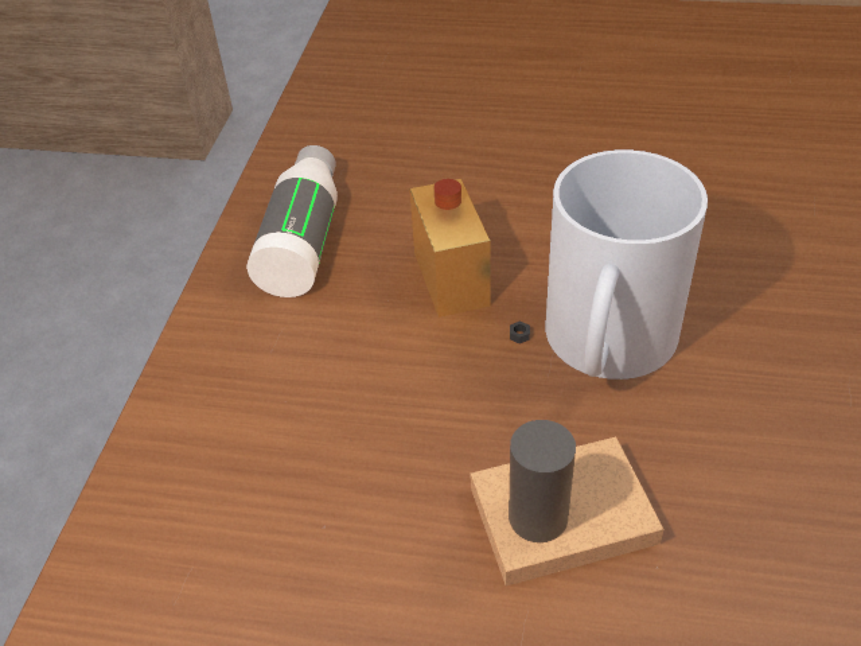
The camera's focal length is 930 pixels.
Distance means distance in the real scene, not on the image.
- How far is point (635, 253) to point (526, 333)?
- 11.8 cm
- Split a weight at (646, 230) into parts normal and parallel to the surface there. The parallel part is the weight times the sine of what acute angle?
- 90°
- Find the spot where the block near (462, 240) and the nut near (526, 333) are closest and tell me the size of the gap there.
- 2.7 cm
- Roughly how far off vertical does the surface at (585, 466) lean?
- 90°
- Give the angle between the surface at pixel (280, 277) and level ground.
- 90°
